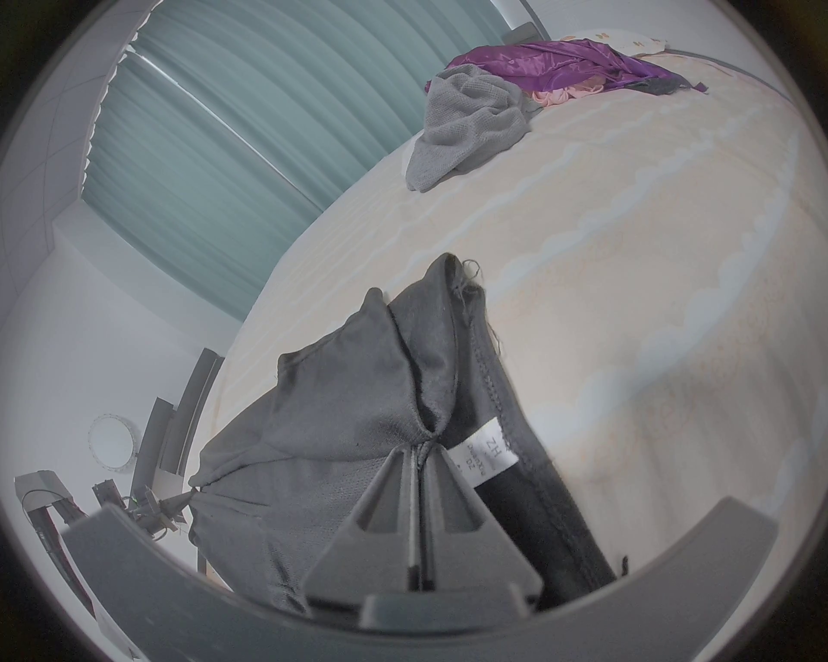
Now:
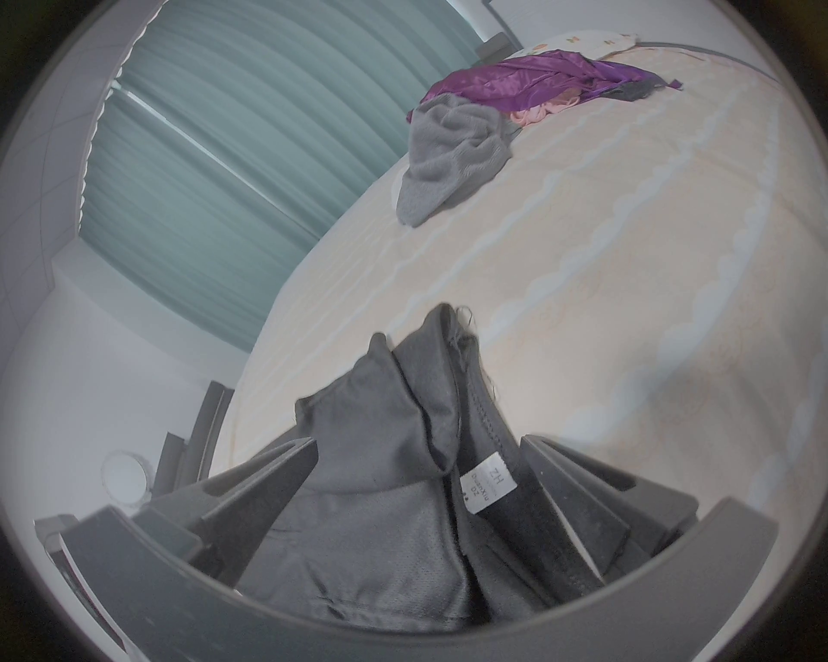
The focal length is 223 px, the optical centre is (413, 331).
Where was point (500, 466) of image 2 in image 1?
[498, 434]
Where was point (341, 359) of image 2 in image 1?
[333, 319]
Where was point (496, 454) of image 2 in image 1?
[494, 420]
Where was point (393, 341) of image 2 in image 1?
[390, 296]
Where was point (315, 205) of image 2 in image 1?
[323, 176]
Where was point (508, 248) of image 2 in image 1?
[522, 208]
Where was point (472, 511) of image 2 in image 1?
[466, 487]
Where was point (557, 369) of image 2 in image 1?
[575, 325]
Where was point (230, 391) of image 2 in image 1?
[222, 358]
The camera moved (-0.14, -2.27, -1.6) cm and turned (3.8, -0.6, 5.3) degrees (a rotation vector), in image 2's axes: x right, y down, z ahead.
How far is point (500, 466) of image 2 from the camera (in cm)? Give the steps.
Same point in image 1: (498, 434)
Lens distortion: too large to triangulate
Depth by eye ≈ 9.3 cm
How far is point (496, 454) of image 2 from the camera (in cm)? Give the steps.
Same point in image 1: (494, 420)
Lens distortion: too large to triangulate
Depth by eye ≈ 9.8 cm
